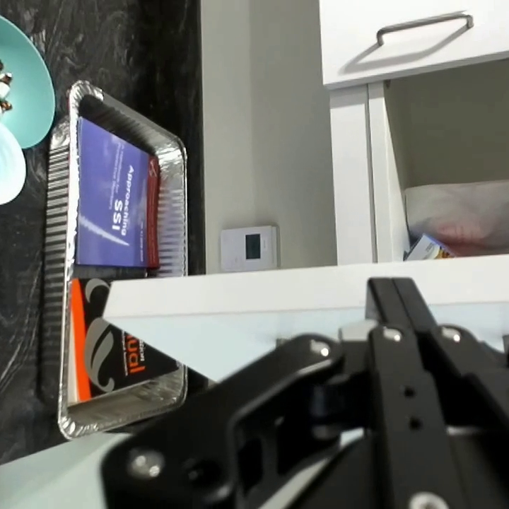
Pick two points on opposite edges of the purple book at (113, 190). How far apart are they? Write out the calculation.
True size ≈ 22.5 cm
Edges: (112, 266), (114, 135)
Apparent size = sqrt((114 - 112)^2 + (266 - 135)^2) = 131 px
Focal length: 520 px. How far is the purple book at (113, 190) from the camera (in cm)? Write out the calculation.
Depth = focal length * true size / apparent size = 520 * 22.5 / 131 = 89.3 cm
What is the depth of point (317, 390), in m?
0.115
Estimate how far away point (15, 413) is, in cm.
74.8
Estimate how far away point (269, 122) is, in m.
1.041
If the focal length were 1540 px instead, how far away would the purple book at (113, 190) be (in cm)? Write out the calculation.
Depth = focal length * true size / apparent size = 1540 * 22.5 / 131 = 264.5 cm
